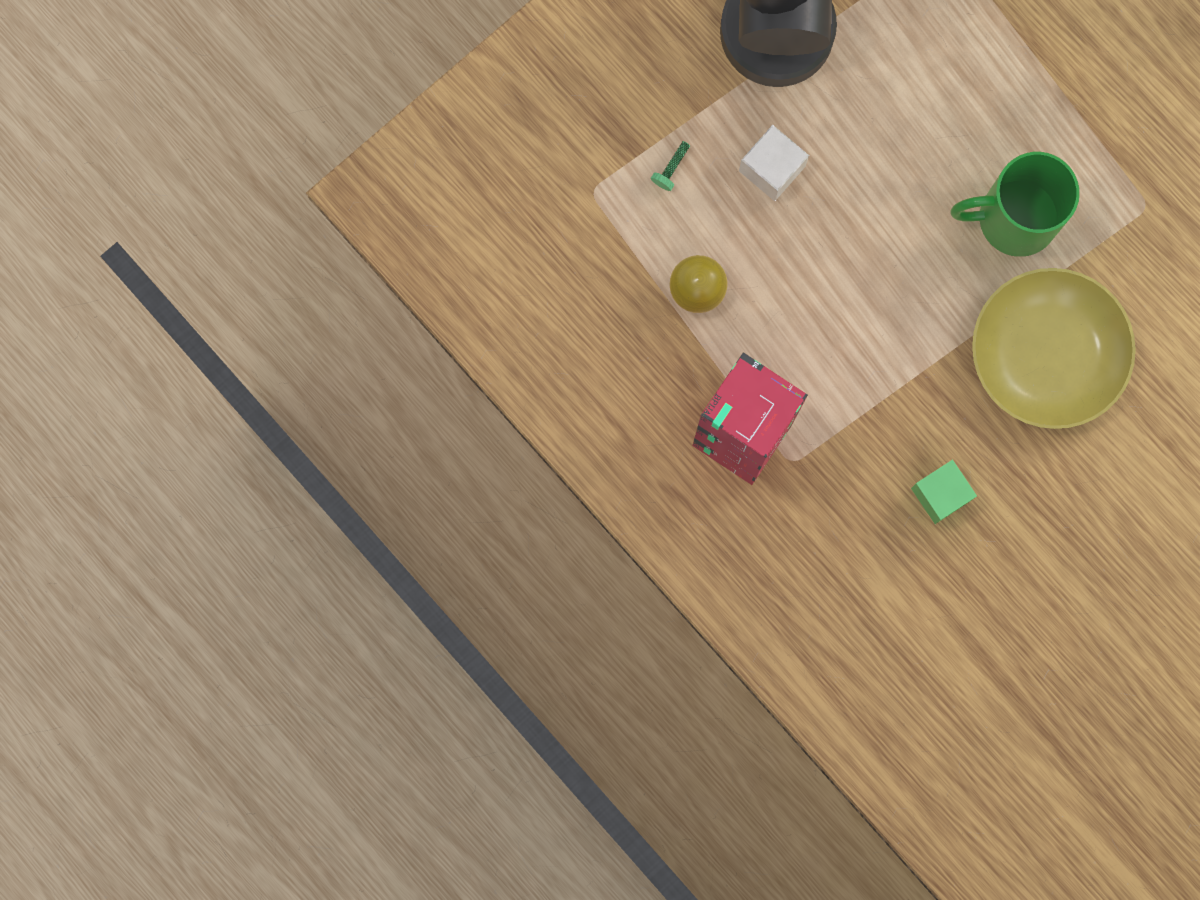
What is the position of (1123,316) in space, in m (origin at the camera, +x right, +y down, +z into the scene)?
(0.511, -0.130, 2.459)

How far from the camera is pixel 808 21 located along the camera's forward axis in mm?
2361

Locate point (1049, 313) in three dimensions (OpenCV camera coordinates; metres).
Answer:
(0.443, -0.135, 2.484)

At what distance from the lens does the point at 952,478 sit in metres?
2.423

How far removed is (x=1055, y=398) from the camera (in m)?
2.471

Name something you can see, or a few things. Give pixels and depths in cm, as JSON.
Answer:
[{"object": "bowl", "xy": [1053, 348], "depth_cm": 247.9}, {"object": "cube", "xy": [773, 163], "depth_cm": 246.0}]

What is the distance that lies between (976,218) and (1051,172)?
0.281 ft

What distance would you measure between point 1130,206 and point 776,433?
49.4cm

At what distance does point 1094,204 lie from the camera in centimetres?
250.3

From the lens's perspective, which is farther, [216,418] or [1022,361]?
[216,418]

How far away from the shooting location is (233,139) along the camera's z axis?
324.1 centimetres

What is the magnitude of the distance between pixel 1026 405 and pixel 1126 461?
0.113 meters

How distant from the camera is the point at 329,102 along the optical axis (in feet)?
10.655

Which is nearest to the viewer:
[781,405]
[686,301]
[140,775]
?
[781,405]

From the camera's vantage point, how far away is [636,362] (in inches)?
97.68

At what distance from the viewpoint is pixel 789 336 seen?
248.4cm

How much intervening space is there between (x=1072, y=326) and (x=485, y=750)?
1.022 metres

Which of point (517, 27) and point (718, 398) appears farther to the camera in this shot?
point (517, 27)
